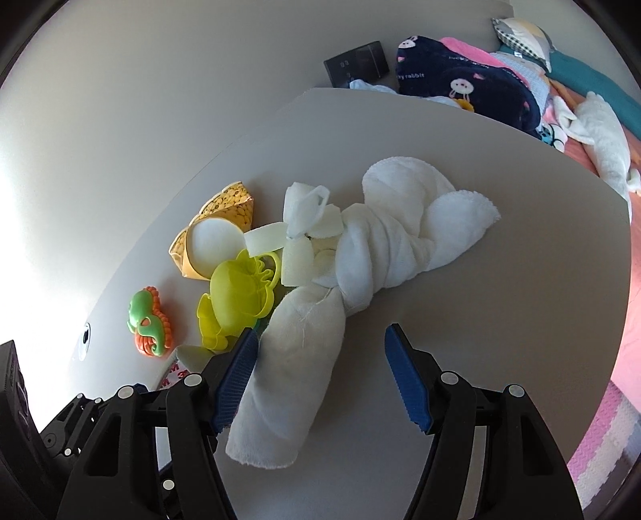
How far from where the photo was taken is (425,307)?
0.131m

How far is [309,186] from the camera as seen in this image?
0.109 meters

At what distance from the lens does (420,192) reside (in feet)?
0.447

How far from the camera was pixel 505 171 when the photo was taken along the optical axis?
15.1cm

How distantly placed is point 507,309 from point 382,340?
0.256ft

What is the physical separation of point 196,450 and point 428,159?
23.3 centimetres

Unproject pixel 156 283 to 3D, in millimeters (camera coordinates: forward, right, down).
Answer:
(225, -178, 16)

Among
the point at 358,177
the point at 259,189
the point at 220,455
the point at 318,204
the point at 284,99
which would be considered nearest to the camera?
the point at 318,204

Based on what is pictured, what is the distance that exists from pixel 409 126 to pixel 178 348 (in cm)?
28.2

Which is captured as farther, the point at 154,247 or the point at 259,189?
the point at 154,247

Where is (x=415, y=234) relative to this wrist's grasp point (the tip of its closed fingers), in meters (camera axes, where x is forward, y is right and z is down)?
(0.000, 0.052, -0.056)

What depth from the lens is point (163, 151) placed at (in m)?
0.262

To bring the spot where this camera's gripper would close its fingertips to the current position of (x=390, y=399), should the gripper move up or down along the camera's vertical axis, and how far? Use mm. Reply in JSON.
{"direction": "down", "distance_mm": 33}

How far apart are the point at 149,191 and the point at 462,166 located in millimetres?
381

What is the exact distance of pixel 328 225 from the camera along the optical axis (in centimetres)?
10.7

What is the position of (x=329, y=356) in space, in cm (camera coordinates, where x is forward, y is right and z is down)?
(10.2, 0.4, 3.8)

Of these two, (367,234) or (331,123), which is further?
(331,123)

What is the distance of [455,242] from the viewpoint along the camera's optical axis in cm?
12.8

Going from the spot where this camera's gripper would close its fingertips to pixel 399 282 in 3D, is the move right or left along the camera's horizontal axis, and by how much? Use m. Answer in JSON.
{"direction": "right", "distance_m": 0.040}

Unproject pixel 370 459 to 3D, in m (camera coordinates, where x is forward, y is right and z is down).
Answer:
(0.100, 0.027, 0.102)

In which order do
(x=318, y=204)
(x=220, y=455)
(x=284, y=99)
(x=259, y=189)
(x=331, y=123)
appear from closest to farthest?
(x=318, y=204)
(x=220, y=455)
(x=259, y=189)
(x=331, y=123)
(x=284, y=99)

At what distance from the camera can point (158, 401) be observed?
6.4 cm

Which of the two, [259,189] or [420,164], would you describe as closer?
[420,164]

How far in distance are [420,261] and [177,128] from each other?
343mm

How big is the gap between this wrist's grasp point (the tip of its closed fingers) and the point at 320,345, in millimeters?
28

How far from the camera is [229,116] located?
298 mm

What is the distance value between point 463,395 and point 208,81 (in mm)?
409
